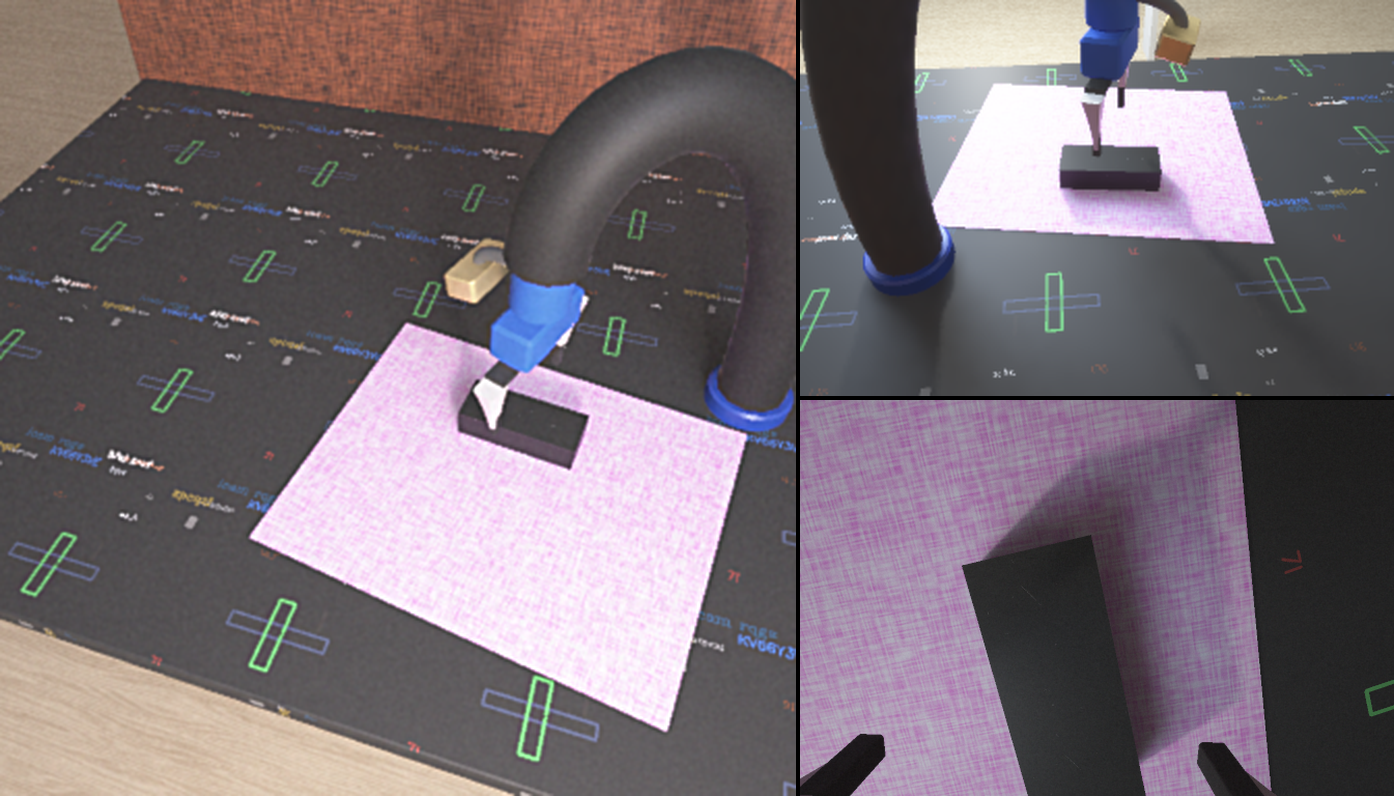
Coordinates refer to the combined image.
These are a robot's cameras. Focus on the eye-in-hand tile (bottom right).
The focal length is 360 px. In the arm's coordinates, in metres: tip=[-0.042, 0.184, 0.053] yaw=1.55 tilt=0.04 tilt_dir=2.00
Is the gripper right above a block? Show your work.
Block: at (1058, 680)
Where the gripper would land: (1045, 702)
Offset right in the image ≈ 0.006 m
Offset up in the image ≈ 0.011 m
Image right, in the arm's axes = (cos(yaw), sin(yaw)) = (cos(1.55), sin(1.55)) = (0.021, 1.000)
Image up, in the arm's axes = (-sin(yaw), cos(yaw)) = (-1.000, 0.021)
Move = offset right · image right + offset up · image up = 0.006 · (0.021, 1.000) + 0.011 · (-1.000, 0.021) = (-0.011, 0.006) m
Target = tip + move = (-0.042, 0.184) + (-0.011, 0.006) = (-0.053, 0.190) m
Length of the move = √((-0.011)² + 0.006²) = 0.013 m
Lined up (within 0.02 m)? 0.013 < 0.02, so yes
